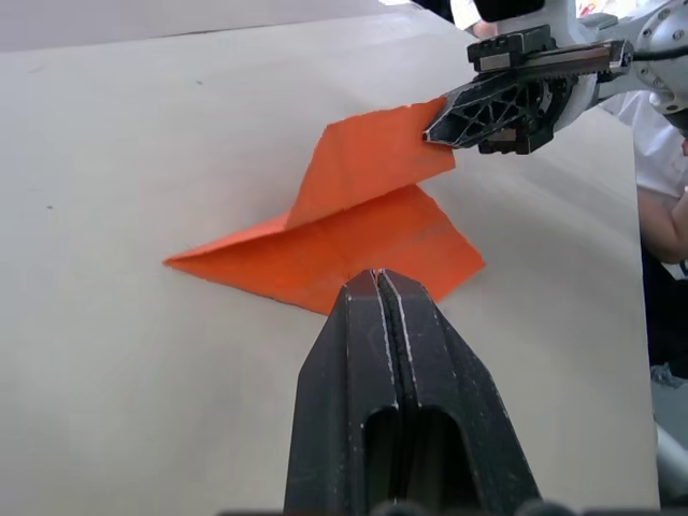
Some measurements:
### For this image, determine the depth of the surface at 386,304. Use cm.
7.7

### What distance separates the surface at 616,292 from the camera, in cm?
27.7

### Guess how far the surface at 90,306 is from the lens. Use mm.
156

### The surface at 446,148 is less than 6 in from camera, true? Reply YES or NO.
NO

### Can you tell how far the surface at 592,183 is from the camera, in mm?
405

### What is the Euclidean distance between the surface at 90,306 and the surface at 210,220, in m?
0.069

